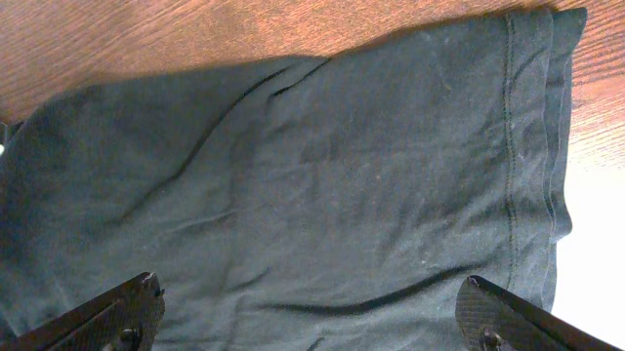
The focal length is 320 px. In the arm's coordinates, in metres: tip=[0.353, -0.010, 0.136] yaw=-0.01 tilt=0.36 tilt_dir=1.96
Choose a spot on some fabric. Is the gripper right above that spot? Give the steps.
Fabric: at (315, 184)
Spot straight below the gripper: (338, 202)
Gap right in the image ≈ -0.017 m
Gap up in the image ≈ 0.013 m
Image right, in the arm's axes = (cos(yaw), sin(yaw)) = (cos(-0.01), sin(-0.01)) = (1.000, -0.010)
Image up, in the arm's axes = (-sin(yaw), cos(yaw)) = (0.010, 1.000)
Move = gap right × image right + gap up × image up = -0.017 × (1.000, -0.010) + 0.013 × (0.010, 1.000) = (-0.017, 0.013) m
New position = tip + move = (0.353, -0.010) + (-0.017, 0.013) = (0.336, 0.003) m
Distance to move = √((-0.017)² + 0.013²) = 0.021 m
Lined up (within 0.02 m)? 0.021 ≥ 0.02, so no
